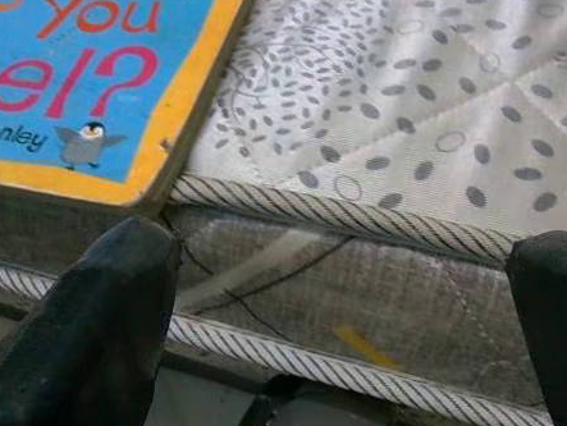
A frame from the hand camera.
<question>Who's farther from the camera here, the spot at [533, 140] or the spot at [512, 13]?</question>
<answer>the spot at [512, 13]</answer>
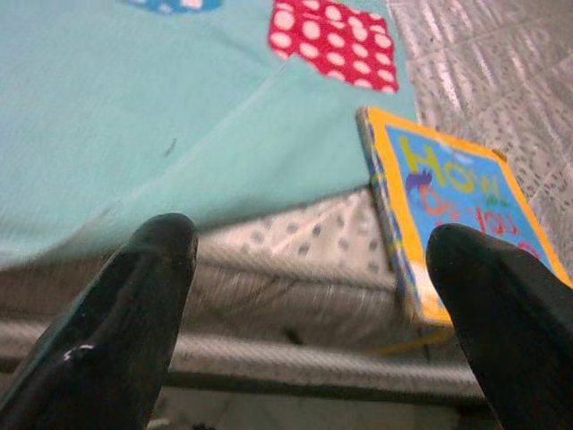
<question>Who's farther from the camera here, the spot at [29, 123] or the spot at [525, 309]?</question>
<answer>the spot at [29, 123]</answer>
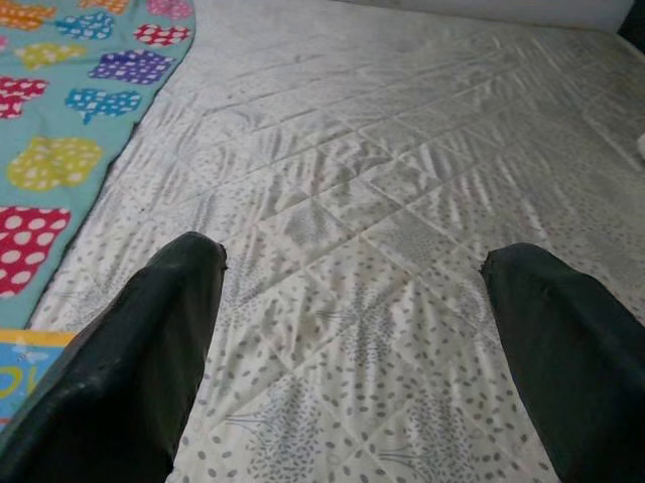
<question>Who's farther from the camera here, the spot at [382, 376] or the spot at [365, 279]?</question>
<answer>the spot at [365, 279]</answer>
